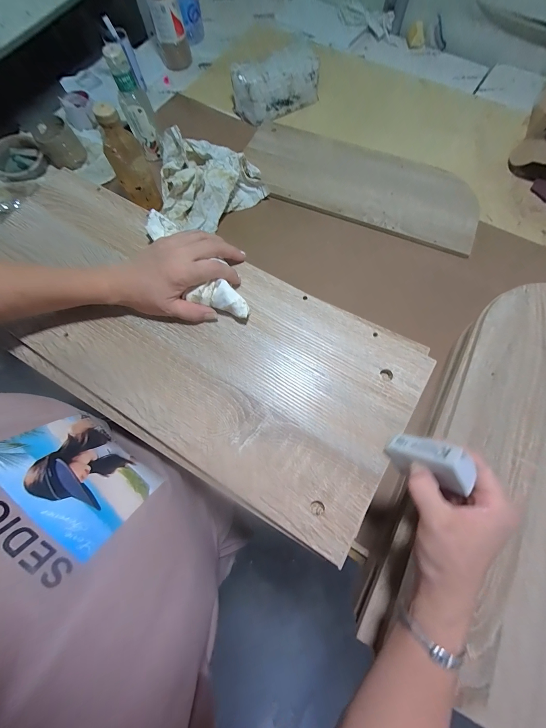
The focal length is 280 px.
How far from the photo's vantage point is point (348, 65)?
0.718 metres

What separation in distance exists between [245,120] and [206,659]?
3.531 ft

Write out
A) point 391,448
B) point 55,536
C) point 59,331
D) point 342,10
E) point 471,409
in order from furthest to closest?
point 342,10 > point 471,409 > point 59,331 > point 391,448 > point 55,536

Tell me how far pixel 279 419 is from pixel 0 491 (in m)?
0.223

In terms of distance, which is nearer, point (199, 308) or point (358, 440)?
point (358, 440)

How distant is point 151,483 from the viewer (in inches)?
10.51

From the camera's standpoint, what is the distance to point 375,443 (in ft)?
0.951

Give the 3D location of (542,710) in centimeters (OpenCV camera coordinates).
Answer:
(29.0, 37.3, 29.8)

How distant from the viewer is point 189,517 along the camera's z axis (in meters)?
0.284

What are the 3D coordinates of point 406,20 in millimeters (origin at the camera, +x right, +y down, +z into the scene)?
(410, -1058, 853)

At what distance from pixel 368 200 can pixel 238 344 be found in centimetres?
55.0

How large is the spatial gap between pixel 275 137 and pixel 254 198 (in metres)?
0.201

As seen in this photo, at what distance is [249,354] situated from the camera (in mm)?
325

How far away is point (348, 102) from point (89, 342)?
96.0 cm

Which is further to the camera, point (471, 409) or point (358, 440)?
point (471, 409)

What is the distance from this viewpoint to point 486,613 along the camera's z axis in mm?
327

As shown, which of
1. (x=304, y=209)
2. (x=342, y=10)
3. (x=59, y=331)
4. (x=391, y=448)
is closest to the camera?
(x=391, y=448)

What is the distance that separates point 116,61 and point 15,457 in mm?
740

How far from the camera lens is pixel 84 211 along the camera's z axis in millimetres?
394

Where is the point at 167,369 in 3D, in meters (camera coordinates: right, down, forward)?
(-0.123, 0.006, 0.322)

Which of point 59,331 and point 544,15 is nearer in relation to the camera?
point 59,331

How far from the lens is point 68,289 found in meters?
0.300

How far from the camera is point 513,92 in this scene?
784mm
